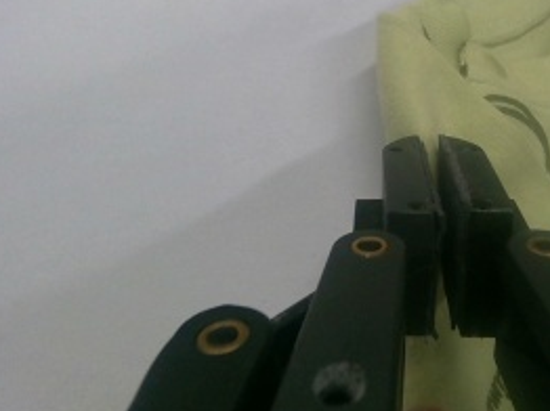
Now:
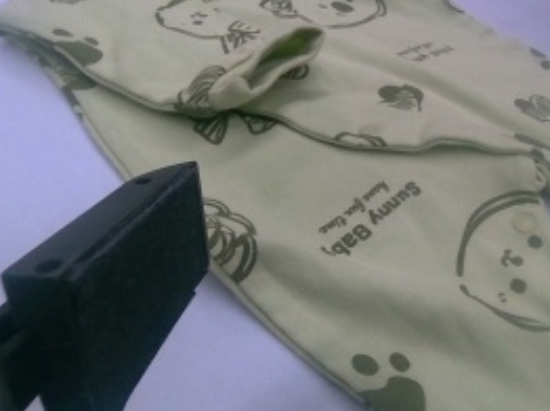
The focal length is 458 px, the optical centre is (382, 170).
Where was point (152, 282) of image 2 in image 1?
on the gripper
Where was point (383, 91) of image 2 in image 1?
out of view
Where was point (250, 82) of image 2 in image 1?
out of view
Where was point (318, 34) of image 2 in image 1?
out of view
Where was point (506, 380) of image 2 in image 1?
out of view
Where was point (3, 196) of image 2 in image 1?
out of view
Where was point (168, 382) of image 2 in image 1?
out of view
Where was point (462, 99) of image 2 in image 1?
out of view
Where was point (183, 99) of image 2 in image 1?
out of view
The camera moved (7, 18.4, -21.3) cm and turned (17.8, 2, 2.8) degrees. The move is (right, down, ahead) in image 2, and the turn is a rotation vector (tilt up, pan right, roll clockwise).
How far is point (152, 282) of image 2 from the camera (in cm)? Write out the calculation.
Match in image 1: it moves with the camera, so can't triangulate
Depth by eye ≈ 7.2 cm
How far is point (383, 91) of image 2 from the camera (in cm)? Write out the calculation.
Match in image 1: out of view, so can't triangulate
Depth by eye ≈ 24.1 cm
